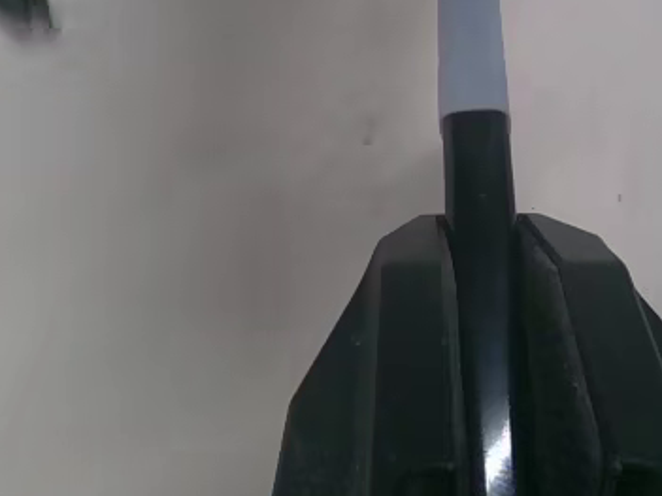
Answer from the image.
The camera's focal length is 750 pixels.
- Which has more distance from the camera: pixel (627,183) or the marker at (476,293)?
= pixel (627,183)
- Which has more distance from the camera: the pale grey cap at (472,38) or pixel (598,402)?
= pale grey cap at (472,38)
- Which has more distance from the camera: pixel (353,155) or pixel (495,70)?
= pixel (353,155)
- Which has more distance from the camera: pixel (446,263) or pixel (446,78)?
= pixel (446,78)
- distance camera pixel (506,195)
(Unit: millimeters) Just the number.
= 92
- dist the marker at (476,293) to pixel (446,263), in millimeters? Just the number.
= 8
